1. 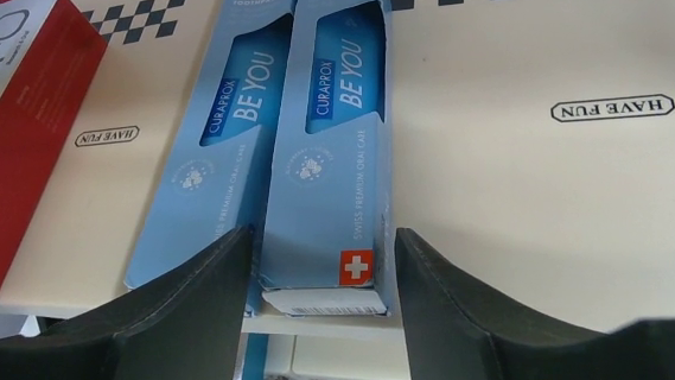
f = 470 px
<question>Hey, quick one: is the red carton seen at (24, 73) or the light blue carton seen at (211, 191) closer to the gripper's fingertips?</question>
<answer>the light blue carton</answer>
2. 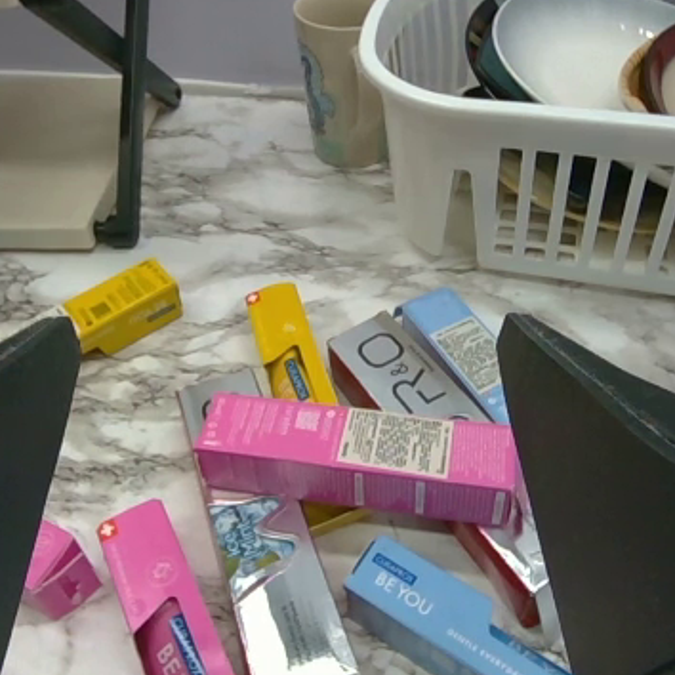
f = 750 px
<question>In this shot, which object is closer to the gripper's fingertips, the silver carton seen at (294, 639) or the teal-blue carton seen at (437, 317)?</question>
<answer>the silver carton</answer>
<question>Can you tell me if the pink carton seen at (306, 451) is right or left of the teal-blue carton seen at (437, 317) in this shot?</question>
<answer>left</answer>
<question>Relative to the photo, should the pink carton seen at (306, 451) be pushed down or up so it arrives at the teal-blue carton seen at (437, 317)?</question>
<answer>up</answer>
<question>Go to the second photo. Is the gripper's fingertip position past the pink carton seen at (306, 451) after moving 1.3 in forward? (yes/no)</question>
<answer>no</answer>
